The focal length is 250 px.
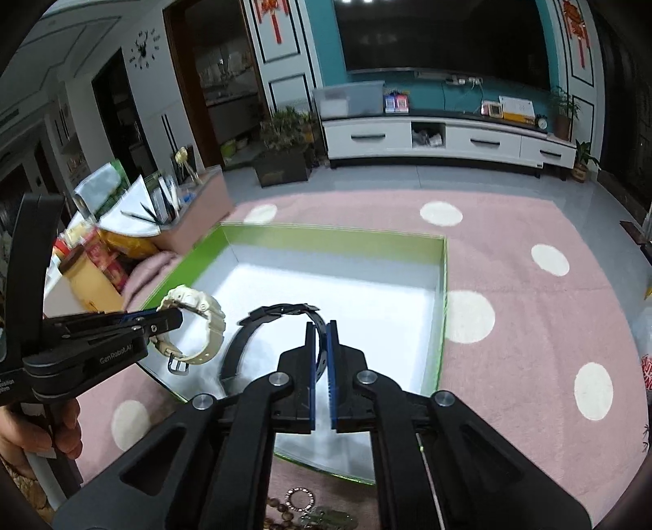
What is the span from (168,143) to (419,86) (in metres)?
2.599

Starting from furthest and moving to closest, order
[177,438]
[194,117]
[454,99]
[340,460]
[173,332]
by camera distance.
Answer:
[194,117] → [454,99] → [173,332] → [340,460] → [177,438]

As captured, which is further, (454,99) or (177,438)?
(454,99)

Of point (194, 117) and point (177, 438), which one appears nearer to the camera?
point (177, 438)

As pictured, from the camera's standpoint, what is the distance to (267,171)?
1696 millimetres

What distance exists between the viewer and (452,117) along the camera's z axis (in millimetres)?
1296

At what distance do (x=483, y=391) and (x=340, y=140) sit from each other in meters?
1.729

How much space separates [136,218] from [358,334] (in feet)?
1.315

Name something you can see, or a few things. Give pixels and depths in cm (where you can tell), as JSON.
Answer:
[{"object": "black watch", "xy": [261, 330]}, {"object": "cloth", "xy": [530, 326], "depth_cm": 19.1}, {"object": "cream watch", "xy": [196, 322], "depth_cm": 28.1}, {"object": "box", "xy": [439, 310]}]

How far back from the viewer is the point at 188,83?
5.796ft

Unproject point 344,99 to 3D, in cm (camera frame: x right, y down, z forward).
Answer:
(14.8, -110.7, 141.5)

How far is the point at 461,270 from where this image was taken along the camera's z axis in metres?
0.272

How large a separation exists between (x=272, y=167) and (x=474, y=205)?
156.3cm

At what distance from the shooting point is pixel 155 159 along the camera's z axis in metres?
2.380

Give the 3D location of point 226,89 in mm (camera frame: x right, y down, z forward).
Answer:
(-1554, -2835, 3117)

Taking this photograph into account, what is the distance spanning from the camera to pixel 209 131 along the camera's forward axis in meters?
2.270

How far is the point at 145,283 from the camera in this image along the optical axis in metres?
0.363

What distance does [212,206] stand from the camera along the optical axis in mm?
453
